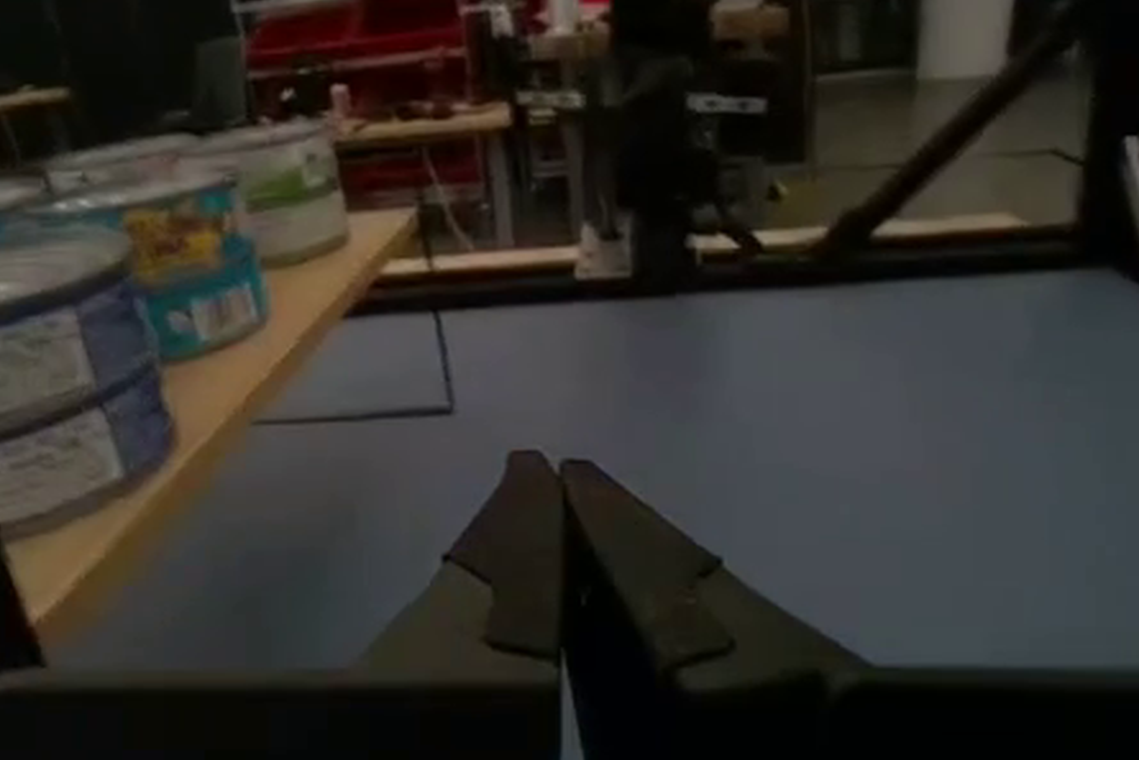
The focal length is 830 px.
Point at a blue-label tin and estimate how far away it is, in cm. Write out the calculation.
Position in the image: (39, 469)
Edge pixels: (14, 430), (40, 524)
Span in pixels = sqrt((40 - 14)^2 + (524 - 430)^2) = 98 px
True span ≈ 2.7 cm
Distance from the camera = focal length * true span / span in pixels = 830 * 2.7 / 98 = 22.9 cm
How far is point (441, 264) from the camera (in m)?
0.918
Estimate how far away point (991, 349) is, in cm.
57.6
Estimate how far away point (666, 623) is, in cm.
6.5
